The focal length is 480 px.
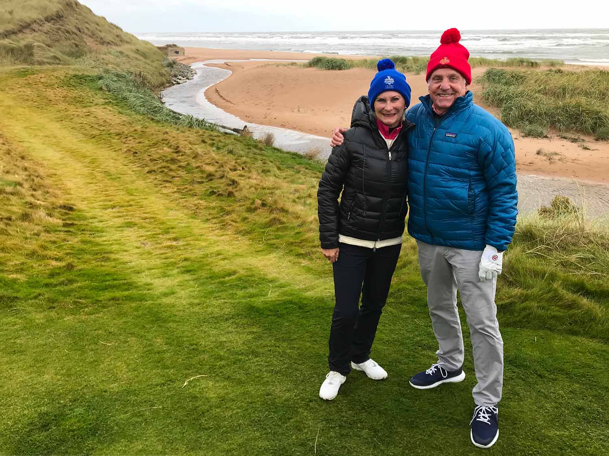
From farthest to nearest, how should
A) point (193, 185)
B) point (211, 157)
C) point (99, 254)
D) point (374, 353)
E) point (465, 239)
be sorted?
point (211, 157), point (193, 185), point (99, 254), point (374, 353), point (465, 239)

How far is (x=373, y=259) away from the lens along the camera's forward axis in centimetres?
295

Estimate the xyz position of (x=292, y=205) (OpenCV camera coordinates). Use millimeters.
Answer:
(-177, -348, 7359)

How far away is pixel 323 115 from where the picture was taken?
2091 centimetres

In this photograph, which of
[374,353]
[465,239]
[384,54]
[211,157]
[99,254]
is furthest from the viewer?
[384,54]

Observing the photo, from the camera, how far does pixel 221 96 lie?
85.4 ft

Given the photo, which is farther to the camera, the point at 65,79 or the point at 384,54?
the point at 384,54

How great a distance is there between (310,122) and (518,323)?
16311mm

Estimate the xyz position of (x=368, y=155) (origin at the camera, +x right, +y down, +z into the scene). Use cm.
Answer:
(36, -41, 272)

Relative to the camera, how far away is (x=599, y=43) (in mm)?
52969

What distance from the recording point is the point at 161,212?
7211 mm

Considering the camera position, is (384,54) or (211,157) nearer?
(211,157)

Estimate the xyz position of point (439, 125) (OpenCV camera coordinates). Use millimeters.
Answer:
(737, -557, 2619)

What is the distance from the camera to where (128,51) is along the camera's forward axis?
3447 centimetres

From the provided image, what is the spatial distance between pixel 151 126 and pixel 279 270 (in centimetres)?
947

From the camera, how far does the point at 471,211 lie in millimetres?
2609

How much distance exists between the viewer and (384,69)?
2855 mm

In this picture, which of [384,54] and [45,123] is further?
[384,54]

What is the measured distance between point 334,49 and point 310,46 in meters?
9.15

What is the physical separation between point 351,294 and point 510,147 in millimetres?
1212

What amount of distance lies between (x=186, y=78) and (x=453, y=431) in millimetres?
34828

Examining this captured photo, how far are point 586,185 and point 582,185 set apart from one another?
2.06ft

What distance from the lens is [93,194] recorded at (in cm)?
771
